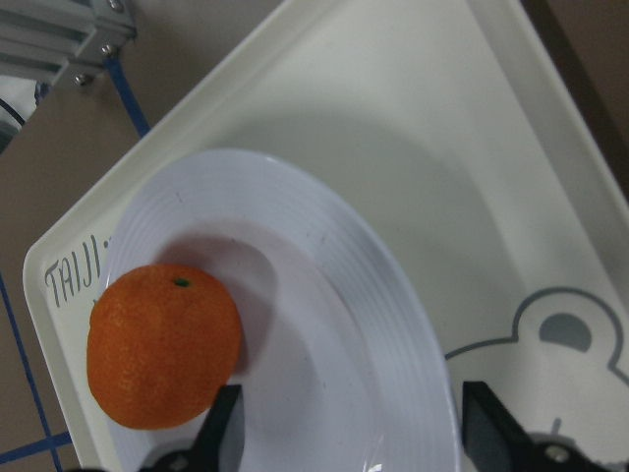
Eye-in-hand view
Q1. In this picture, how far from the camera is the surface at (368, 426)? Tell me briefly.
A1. It's roughly 21.0cm from the lens.

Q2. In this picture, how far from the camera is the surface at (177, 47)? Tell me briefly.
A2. It's roughly 25.6cm from the lens.

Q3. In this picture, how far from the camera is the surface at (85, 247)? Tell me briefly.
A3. It's roughly 31.9cm from the lens.

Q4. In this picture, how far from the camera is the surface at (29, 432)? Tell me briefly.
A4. It's roughly 40.1cm from the lens.

